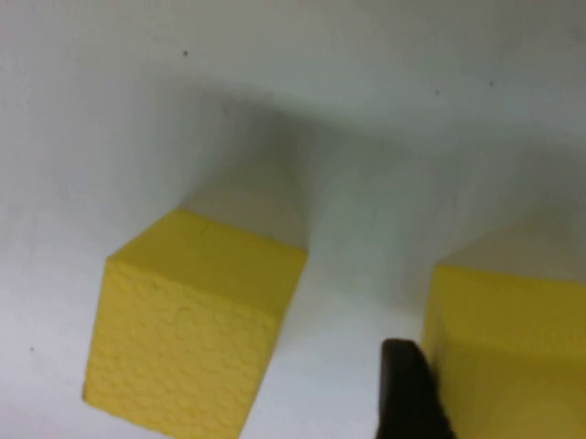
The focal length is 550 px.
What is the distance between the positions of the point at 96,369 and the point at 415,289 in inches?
3.06

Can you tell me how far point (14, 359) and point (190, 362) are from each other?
87 millimetres

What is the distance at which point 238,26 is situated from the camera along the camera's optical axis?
12.6 centimetres

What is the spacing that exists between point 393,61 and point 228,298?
0.07 meters

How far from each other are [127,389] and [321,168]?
0.07 metres

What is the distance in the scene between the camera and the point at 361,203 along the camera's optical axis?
13.6cm

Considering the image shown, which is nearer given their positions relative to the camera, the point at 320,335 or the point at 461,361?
the point at 461,361

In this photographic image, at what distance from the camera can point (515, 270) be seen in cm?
13.4

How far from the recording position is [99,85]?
135 mm

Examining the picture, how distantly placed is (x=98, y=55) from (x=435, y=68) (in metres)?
0.08

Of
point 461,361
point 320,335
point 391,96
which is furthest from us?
point 320,335

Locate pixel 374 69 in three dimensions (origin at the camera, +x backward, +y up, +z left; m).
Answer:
(-0.126, 0.035, -0.020)

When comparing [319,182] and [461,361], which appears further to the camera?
[319,182]

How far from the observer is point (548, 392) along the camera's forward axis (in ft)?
0.32

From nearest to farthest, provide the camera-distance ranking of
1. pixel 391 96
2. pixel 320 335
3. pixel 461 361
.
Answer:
pixel 461 361 < pixel 391 96 < pixel 320 335

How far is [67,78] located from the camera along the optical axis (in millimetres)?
135

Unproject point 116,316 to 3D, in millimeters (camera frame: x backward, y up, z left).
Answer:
(-107, -18, 32)

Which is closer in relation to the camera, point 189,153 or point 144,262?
point 144,262

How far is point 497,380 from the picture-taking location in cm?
10.0

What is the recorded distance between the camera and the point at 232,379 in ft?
0.35

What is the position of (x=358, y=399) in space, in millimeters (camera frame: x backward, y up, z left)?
(-153, -48, -20)

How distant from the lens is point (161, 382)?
0.357ft
